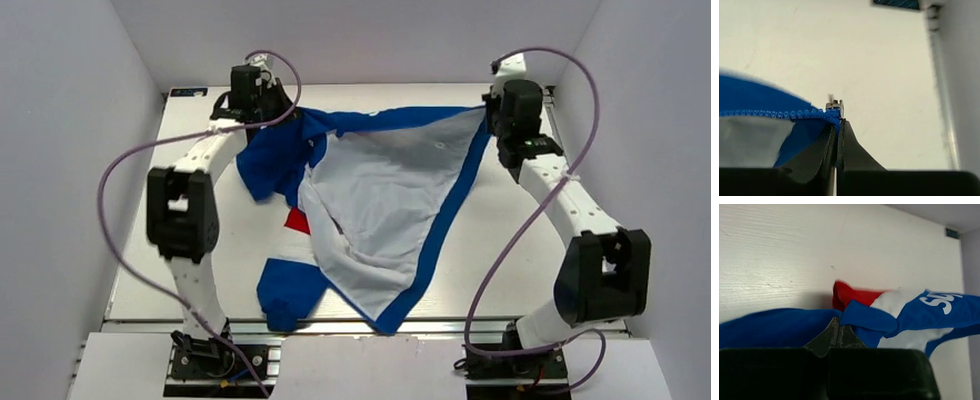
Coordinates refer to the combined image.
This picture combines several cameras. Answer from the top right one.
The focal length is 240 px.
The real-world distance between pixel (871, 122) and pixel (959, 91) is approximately 20 centimeters.
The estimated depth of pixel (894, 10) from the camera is 49 centimeters.
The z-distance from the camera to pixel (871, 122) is 40 centimeters.
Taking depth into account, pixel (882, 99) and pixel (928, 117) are 9 centimeters apart.
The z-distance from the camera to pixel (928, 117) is 43 centimeters.
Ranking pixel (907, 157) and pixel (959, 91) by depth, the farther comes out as pixel (959, 91).
